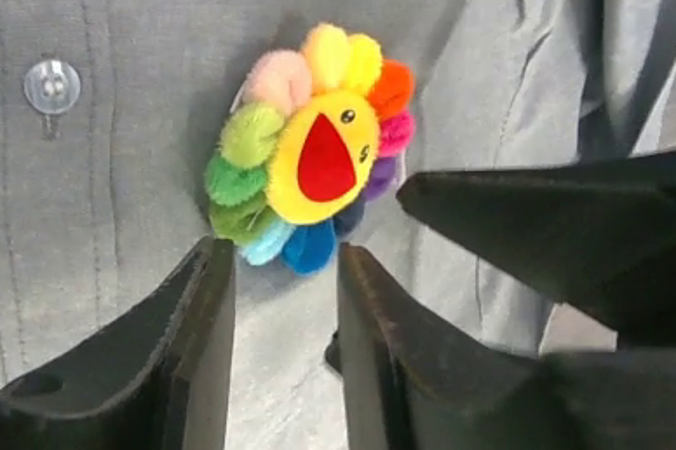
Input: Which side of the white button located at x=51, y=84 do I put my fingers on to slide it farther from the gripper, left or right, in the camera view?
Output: Right.
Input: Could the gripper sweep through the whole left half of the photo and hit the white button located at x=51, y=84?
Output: Yes.
